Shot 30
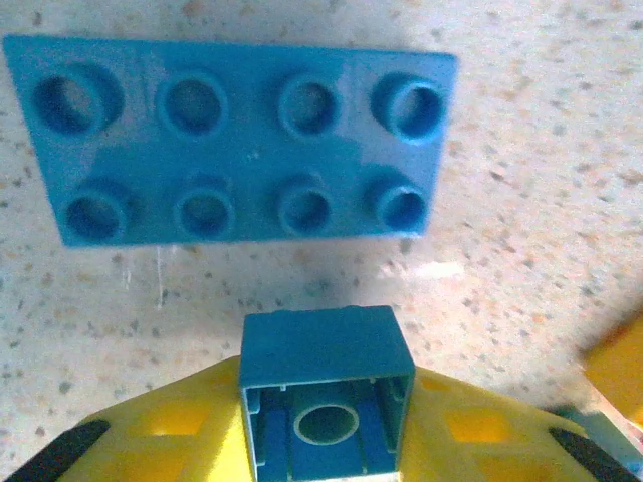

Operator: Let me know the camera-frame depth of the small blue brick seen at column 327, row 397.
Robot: The camera sees the small blue brick seen at column 327, row 397 at a depth of 0.081 meters.
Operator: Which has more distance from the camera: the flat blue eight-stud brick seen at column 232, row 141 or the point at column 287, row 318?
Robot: Comparing how far the point at column 287, row 318 and the flat blue eight-stud brick seen at column 232, row 141 are from the camera, the farther is the point at column 287, row 318.
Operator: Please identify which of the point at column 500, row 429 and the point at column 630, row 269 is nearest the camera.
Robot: For the point at column 500, row 429 versus the point at column 630, row 269, closer to the camera is the point at column 500, row 429.
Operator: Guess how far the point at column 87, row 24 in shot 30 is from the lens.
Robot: The camera is separated from the point at column 87, row 24 in shot 30 by 0.065 meters.
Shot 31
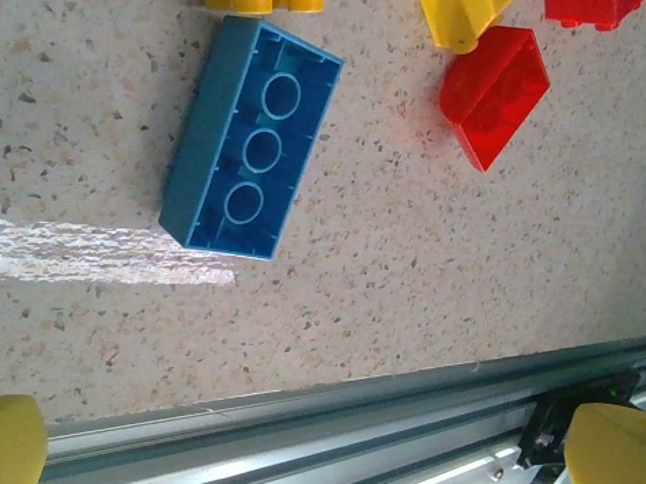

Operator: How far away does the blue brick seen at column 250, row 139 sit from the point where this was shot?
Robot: The camera is separated from the blue brick seen at column 250, row 139 by 0.153 meters.
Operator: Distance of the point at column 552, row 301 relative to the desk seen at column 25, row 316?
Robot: The vector from the desk seen at column 25, row 316 to the point at column 552, row 301 has a length of 0.329 meters.
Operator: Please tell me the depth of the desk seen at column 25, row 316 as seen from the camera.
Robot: The camera sees the desk seen at column 25, row 316 at a depth of 0.147 meters.
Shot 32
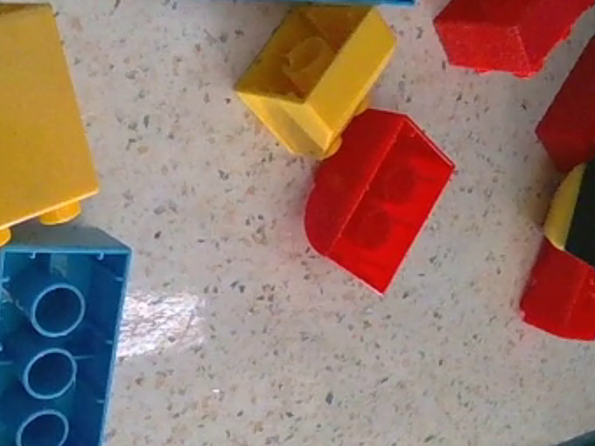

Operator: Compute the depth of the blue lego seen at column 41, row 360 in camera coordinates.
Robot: The range from the camera to the blue lego seen at column 41, row 360 is 0.157 meters.
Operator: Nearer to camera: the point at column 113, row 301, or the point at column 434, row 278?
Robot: Measured from the camera, the closer of the point at column 113, row 301 and the point at column 434, row 278 is the point at column 113, row 301.
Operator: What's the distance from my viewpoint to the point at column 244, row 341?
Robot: The point at column 244, row 341 appears at a camera distance of 0.220 meters.
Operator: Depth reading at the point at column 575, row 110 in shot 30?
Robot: The point at column 575, row 110 in shot 30 lies at roughly 0.088 meters from the camera.
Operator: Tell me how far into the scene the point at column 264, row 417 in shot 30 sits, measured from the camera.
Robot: The z-distance from the camera to the point at column 264, row 417 in shot 30 is 0.087 meters.
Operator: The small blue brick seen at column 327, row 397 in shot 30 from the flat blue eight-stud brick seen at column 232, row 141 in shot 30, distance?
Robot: Between the small blue brick seen at column 327, row 397 in shot 30 and the flat blue eight-stud brick seen at column 232, row 141 in shot 30, the distance is 0.054 meters.
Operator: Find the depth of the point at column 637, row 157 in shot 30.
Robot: The range from the camera to the point at column 637, row 157 in shot 30 is 0.096 meters.
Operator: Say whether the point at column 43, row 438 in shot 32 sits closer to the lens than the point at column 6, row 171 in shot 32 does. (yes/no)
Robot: no
